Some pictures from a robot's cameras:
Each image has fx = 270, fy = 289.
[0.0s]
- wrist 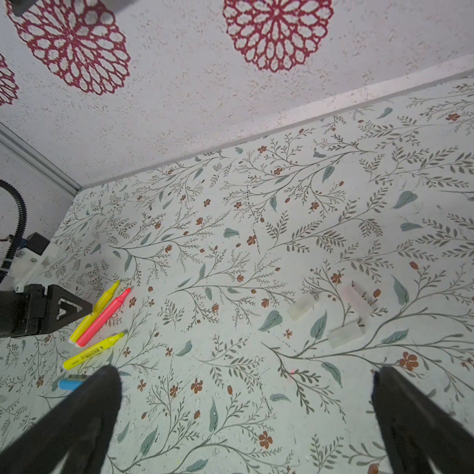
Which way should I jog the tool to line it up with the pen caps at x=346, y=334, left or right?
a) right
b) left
a) right

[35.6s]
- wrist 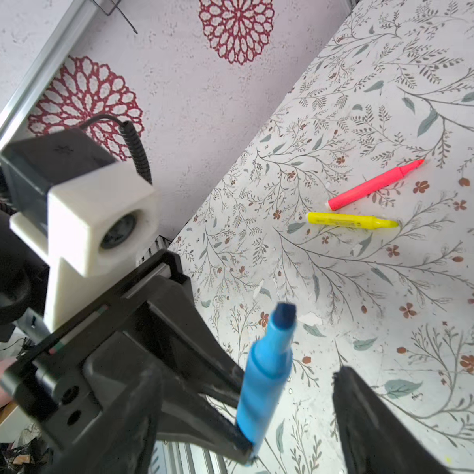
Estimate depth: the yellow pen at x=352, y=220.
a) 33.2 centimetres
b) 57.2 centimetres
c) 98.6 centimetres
a) 33.2 centimetres

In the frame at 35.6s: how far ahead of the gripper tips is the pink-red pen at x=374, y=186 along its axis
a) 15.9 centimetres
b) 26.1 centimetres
b) 26.1 centimetres

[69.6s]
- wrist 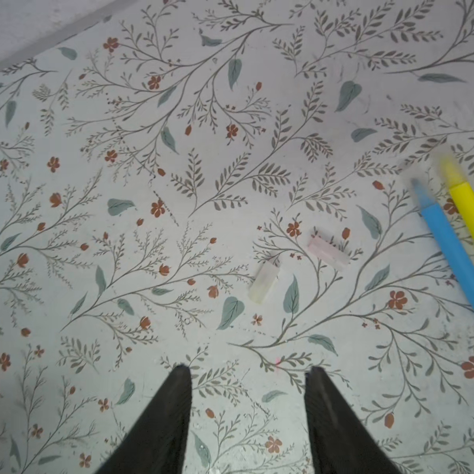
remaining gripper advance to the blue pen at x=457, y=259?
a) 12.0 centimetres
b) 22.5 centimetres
a) 12.0 centimetres

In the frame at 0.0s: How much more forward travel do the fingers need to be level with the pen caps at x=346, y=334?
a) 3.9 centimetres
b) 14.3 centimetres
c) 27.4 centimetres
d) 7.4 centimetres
b) 14.3 centimetres

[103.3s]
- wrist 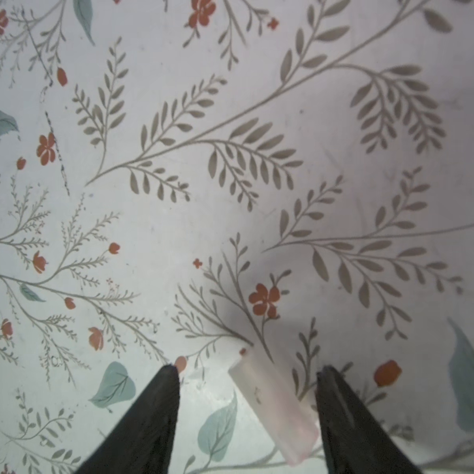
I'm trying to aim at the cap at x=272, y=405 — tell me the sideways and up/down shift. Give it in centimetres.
1.1 centimetres right / 1.9 centimetres down

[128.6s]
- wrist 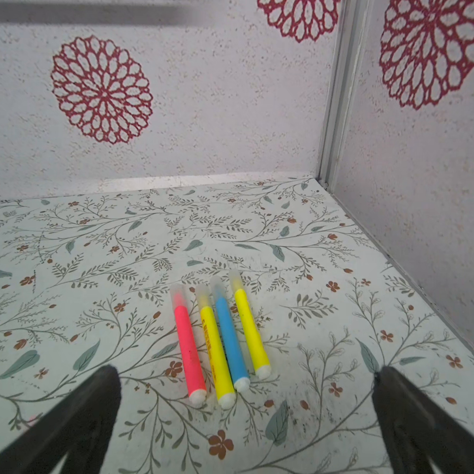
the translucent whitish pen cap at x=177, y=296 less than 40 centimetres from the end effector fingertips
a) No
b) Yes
b) Yes

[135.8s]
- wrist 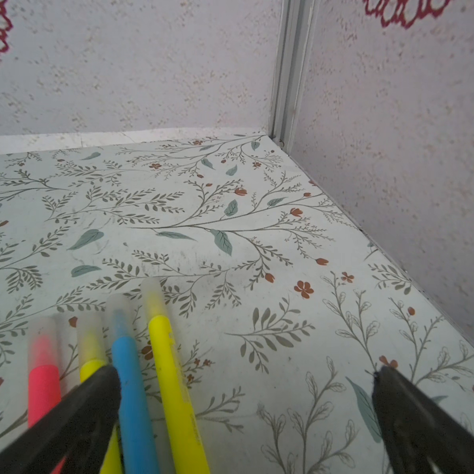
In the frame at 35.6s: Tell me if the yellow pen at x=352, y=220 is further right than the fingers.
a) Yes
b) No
a) Yes

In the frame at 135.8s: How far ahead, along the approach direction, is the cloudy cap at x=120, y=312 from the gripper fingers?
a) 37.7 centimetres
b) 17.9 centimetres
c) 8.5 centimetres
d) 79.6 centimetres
c) 8.5 centimetres

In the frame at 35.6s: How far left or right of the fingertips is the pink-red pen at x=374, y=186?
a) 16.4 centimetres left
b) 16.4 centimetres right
b) 16.4 centimetres right

